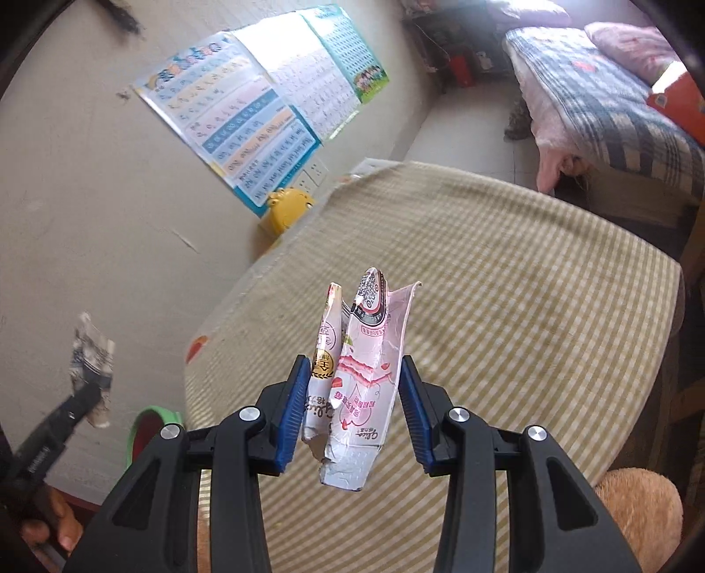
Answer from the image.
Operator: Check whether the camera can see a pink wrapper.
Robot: Yes
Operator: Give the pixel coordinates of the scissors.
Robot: Not in frame
